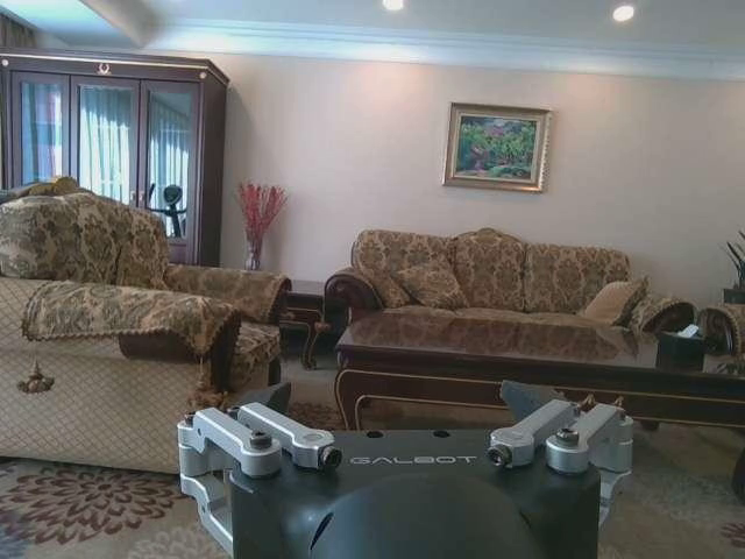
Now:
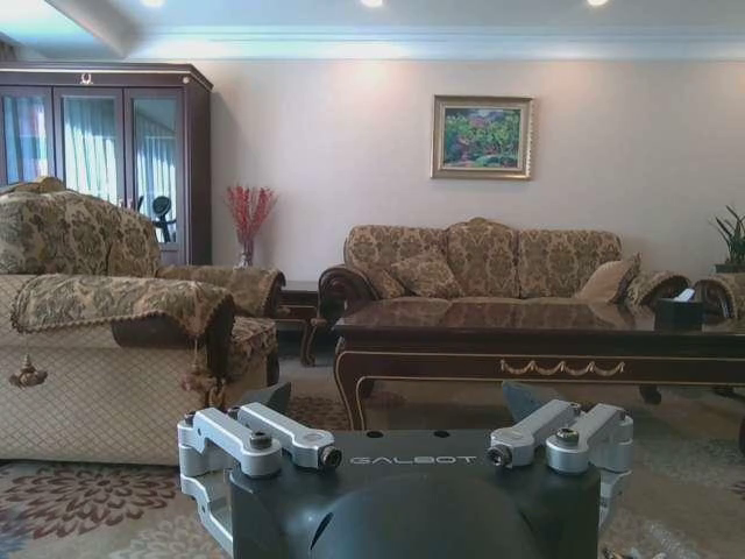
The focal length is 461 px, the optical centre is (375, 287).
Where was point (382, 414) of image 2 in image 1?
[380, 424]
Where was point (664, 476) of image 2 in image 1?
[654, 513]
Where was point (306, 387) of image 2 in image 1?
[307, 391]
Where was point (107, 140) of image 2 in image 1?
[122, 130]
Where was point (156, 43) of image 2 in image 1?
[175, 35]
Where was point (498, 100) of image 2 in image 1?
[515, 111]
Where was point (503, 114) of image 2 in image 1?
[519, 125]
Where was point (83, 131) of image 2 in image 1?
[98, 120]
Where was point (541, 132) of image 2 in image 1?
[557, 145]
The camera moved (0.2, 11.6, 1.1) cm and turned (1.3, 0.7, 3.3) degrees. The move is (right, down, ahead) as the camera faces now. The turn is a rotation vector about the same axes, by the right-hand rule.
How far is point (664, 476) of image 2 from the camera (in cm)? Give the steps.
Same point in image 1: (654, 513)
Lens distortion: small
With the camera's turn undone = (654, 513) rotated by (-1.3, -0.7, -3.3) degrees = (662, 508)
Disparity in y = 508 − 476 = 32 px
Pixels from centre = 508 − 287 = 221 px
Depth = (focal length × move down − pixels from centre × move ahead) ÷ disparity = (461 × 11.6 − 221 × 1.1) ÷ 32 = (5347.6 − 243.1) ÷ 32 = 5104.5 ÷ 32 = 159.5 cm
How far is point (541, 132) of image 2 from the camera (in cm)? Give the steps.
Same point in image 1: (557, 145)
Lens distortion: small
With the camera's turn undone = (557, 145) rotated by (-1.3, -0.7, -3.3) degrees = (541, 147)
Disparity in y = 147 − 132 = 15 px
Pixels from centre = 147 − 287 = -140 px
Depth = (focal length × move down − pixels from centre × move ahead) ÷ disparity = (461 × 11.6 − (-140) × 1.1) ÷ 15 = (5347.6 − (-154)) ÷ 15 = 5501.6 ÷ 15 = 366.8 cm
